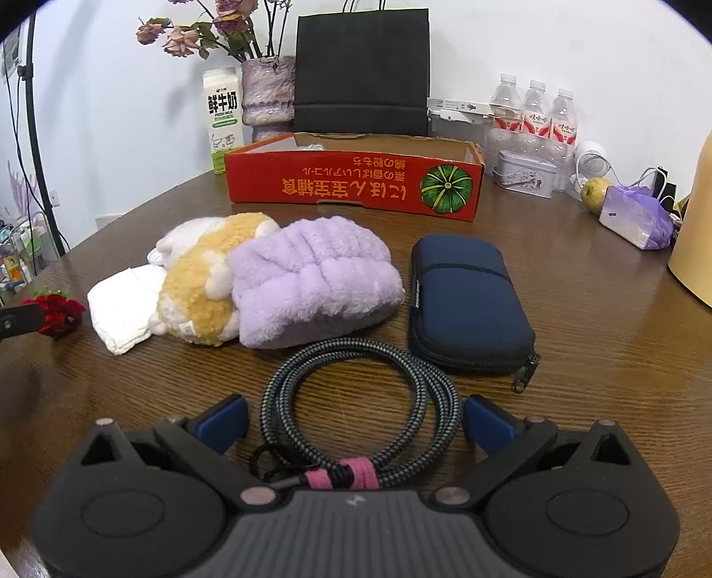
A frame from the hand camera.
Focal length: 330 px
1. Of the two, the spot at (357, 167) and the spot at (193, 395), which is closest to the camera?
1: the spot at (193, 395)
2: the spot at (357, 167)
1: the spot at (193, 395)
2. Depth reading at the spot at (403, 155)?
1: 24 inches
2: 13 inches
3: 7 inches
2: 13 inches
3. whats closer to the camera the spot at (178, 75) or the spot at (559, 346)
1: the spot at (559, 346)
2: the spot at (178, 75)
1: the spot at (559, 346)
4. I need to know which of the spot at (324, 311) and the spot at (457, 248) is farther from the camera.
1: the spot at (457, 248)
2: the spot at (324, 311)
1: the spot at (457, 248)
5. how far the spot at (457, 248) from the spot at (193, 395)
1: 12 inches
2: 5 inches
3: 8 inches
3: 8 inches
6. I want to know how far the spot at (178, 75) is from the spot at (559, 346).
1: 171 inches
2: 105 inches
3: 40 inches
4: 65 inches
3: 40 inches
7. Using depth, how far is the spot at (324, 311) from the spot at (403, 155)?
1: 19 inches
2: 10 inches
2: 10 inches
